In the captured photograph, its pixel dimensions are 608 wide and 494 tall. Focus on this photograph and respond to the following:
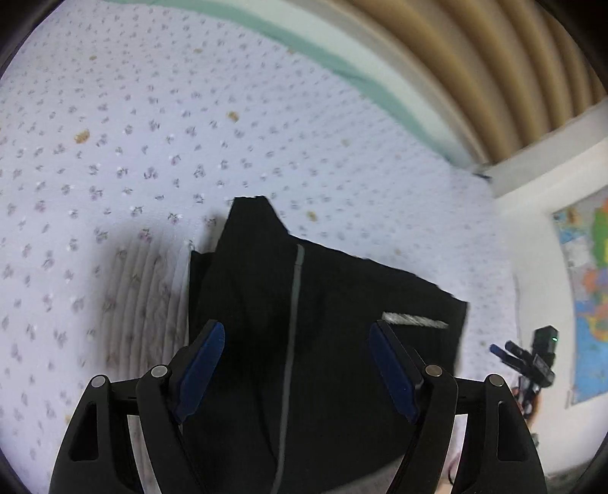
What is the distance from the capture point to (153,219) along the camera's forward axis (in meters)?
0.233

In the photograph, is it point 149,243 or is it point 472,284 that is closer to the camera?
point 149,243

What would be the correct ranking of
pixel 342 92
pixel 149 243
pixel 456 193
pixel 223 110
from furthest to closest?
pixel 456 193, pixel 342 92, pixel 223 110, pixel 149 243

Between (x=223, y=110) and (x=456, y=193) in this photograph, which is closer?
(x=223, y=110)

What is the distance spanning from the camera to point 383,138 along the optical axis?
562 mm

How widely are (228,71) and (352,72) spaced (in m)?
0.420

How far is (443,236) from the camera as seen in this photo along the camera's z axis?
630 millimetres

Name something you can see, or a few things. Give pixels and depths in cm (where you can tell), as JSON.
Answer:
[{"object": "black garment", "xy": [323, 342]}, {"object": "bedspread", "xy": [152, 152], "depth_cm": 24.5}]

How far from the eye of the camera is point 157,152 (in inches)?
9.82

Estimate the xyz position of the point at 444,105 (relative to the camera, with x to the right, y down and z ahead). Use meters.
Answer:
(0.516, -0.548, 0.600)

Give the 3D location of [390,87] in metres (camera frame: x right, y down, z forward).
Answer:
(0.300, -0.565, 0.594)

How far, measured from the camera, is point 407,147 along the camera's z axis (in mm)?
623

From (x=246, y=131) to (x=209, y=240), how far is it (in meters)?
0.199

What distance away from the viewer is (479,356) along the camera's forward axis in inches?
22.04

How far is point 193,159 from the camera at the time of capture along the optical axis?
0.280 meters

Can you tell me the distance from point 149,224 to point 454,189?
2.965ft

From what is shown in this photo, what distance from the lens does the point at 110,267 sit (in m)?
0.187

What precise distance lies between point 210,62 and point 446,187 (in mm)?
800
